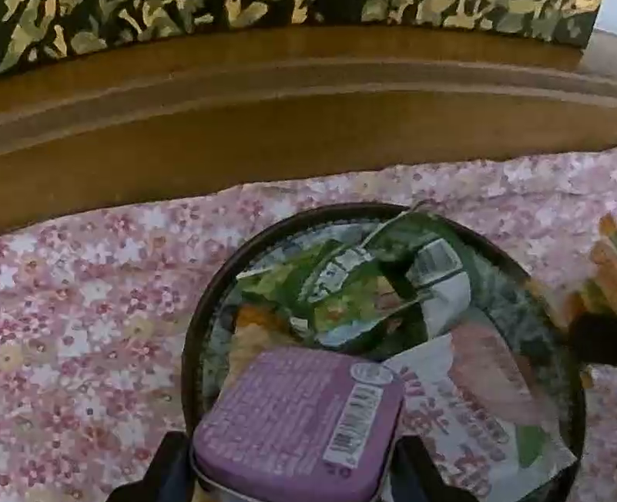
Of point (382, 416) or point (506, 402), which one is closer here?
point (382, 416)

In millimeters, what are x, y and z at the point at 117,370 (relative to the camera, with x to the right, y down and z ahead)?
(-79, 48, 178)

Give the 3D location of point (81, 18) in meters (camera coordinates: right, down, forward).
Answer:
(-0.098, -0.108, 0.175)

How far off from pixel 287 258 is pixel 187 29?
11.9cm

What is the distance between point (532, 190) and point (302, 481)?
0.232 metres

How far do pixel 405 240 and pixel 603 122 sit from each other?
196mm

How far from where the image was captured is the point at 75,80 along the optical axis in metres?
0.180

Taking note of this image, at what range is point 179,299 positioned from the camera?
200mm

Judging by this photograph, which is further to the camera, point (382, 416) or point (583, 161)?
point (583, 161)

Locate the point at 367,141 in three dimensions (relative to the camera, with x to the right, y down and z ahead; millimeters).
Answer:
(30, -55, 230)

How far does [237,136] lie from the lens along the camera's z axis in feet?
0.670

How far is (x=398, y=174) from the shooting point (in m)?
0.243

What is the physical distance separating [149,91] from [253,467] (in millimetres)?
153

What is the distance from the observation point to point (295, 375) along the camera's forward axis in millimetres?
125

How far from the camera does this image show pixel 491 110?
23.7 centimetres

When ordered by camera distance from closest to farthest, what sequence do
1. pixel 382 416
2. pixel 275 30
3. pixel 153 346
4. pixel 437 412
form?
pixel 382 416 < pixel 437 412 < pixel 153 346 < pixel 275 30

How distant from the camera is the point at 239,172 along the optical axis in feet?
0.717

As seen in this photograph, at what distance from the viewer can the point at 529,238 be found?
9.78 inches

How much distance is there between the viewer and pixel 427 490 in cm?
8.7

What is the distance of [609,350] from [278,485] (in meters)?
0.132

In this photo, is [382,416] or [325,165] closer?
[382,416]

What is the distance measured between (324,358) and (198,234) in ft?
0.337

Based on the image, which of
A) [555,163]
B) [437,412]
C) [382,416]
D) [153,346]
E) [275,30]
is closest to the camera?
[382,416]
